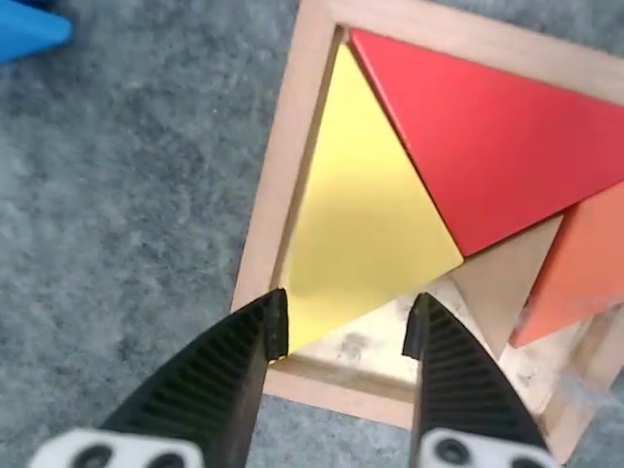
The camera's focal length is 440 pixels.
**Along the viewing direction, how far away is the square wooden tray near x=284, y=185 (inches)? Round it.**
The camera is 5 in from the square wooden tray near x=284, y=185.

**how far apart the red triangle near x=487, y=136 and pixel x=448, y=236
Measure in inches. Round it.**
Looks like 1 in.

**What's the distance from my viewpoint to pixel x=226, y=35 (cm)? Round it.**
Estimated at 12 cm.

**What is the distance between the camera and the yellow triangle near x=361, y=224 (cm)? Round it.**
Depth: 12 cm.

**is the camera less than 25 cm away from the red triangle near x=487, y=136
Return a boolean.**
true

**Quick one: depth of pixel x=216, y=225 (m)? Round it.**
0.14 m.

